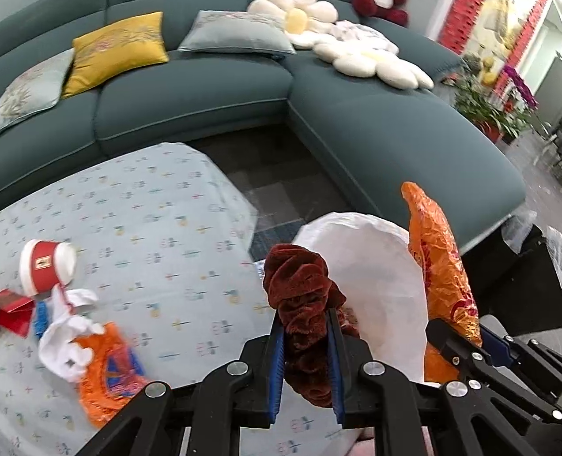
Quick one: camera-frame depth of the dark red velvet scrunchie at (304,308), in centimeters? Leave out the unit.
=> 10.0
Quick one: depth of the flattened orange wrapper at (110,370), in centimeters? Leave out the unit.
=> 22.6
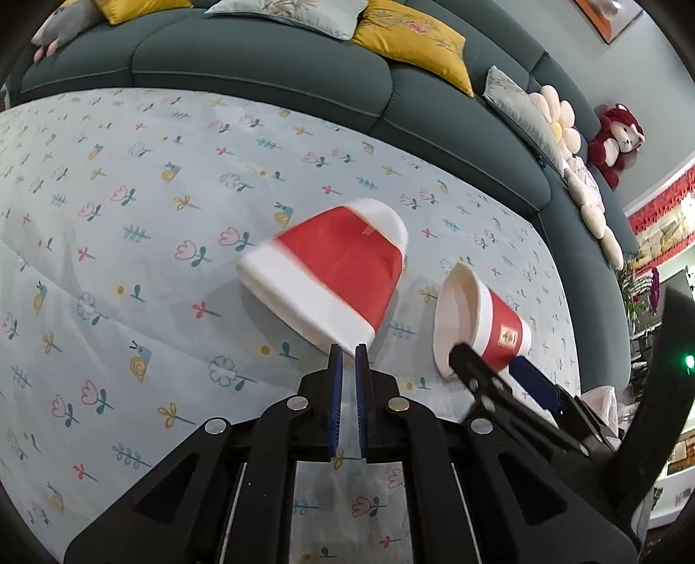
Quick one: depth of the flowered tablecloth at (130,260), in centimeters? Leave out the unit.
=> 12.5
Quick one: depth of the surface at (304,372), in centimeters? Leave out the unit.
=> 14.6
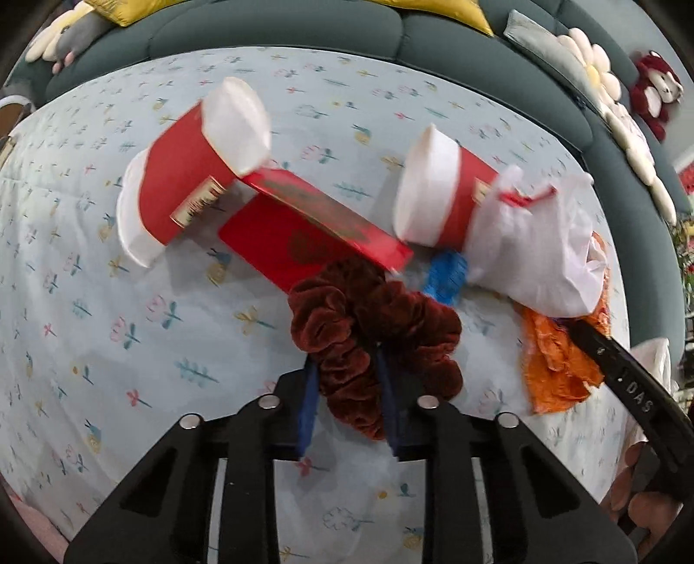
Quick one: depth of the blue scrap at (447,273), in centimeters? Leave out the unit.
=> 13.0
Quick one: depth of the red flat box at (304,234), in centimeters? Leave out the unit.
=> 14.4
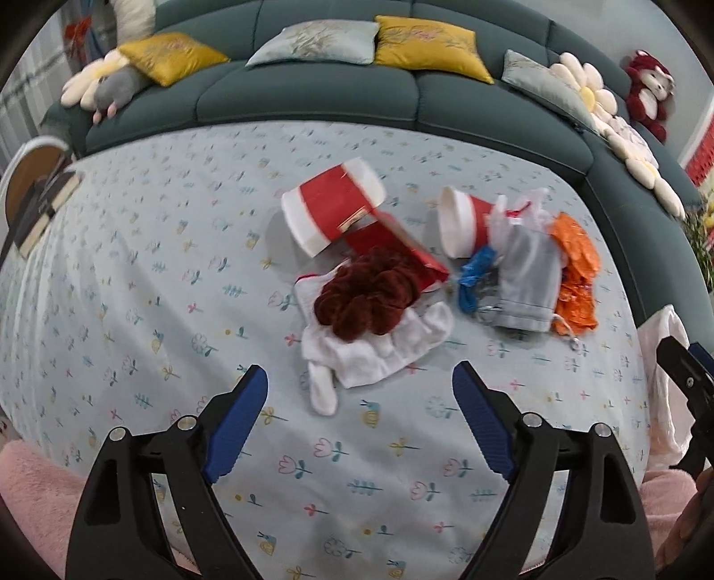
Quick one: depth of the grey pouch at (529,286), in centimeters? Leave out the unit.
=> 21.6
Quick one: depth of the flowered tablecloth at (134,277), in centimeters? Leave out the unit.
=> 22.3
